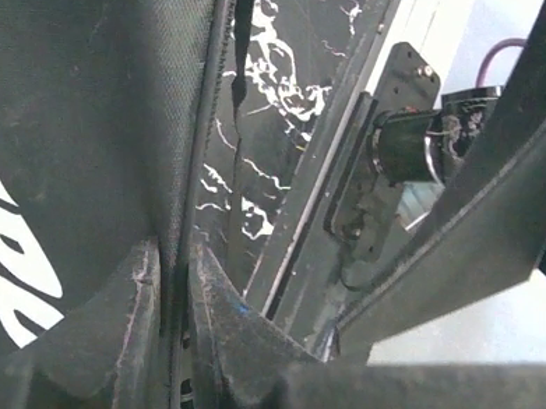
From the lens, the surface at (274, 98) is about 18.9 inches away.
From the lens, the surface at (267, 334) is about 3.6 inches away.
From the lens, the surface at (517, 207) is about 7.2 inches away.
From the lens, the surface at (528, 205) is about 7.3 inches away.
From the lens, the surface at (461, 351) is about 26.0 inches away.
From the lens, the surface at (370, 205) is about 21.7 inches away.
